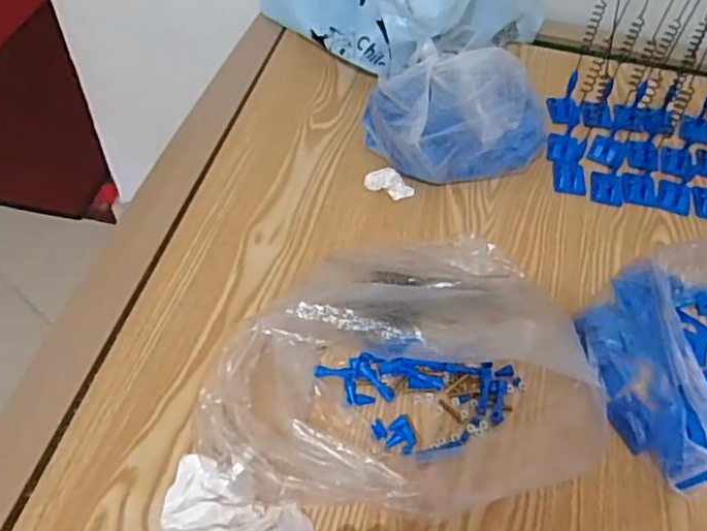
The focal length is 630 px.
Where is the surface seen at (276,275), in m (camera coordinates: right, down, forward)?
(-0.072, 0.007, 0.607)

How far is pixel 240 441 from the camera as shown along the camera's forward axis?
0.467 metres

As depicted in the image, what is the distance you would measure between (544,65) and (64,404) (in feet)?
2.258

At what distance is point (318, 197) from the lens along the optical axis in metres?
0.666

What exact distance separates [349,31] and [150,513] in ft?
1.894

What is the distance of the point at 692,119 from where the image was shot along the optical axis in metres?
0.741

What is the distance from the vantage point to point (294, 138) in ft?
2.359

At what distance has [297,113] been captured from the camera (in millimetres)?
749

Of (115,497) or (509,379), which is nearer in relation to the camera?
(115,497)

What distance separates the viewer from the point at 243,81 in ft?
2.600

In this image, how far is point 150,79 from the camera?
4.216ft

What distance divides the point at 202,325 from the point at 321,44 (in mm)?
413

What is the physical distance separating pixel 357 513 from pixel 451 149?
34.2 centimetres

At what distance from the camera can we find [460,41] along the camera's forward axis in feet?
2.367

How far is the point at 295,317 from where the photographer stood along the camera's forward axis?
445 mm

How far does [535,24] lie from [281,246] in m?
0.520

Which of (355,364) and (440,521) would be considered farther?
(355,364)

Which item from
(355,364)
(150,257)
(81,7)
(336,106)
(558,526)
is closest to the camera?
(558,526)

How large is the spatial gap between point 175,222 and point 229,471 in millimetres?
292

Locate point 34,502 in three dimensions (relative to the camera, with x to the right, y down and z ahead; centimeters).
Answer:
(-23.1, 17.0, 48.8)

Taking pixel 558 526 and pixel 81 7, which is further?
pixel 81 7

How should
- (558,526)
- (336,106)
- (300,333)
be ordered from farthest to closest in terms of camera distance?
(336,106) > (558,526) > (300,333)

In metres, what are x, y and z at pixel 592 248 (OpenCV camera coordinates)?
(0.249, -0.020, 0.647)
